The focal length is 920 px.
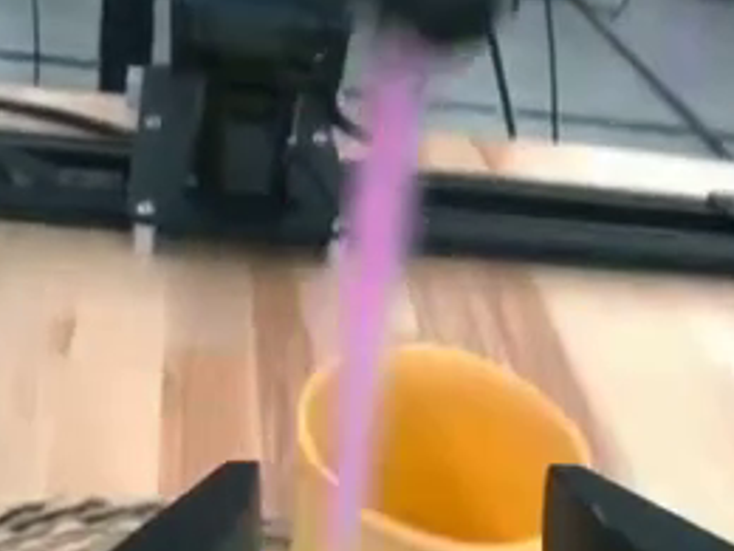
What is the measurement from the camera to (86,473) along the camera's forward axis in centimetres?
35.8

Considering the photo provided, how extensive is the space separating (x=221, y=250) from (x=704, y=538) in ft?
1.470

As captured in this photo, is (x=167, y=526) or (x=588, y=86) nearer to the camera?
(x=167, y=526)

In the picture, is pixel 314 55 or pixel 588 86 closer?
pixel 314 55

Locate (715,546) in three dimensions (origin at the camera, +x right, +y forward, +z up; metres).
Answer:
(0.031, 0.081, -0.024)

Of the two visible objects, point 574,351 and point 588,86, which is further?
point 588,86

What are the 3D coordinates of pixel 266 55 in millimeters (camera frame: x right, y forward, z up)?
(-51, 462, 109)

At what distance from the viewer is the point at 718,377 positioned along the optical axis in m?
0.502

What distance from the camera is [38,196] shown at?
49.6 centimetres

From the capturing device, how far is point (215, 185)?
1.680 feet

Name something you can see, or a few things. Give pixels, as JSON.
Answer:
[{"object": "yellow cup", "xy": [433, 524]}]

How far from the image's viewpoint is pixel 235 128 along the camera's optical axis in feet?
1.633

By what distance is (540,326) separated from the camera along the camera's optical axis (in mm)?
510

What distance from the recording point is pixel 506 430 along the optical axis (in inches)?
10.91

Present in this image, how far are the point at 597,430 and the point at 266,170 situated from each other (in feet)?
0.740

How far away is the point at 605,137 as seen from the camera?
3275mm

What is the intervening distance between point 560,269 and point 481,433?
0.992 feet

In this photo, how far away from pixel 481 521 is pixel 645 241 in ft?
1.118
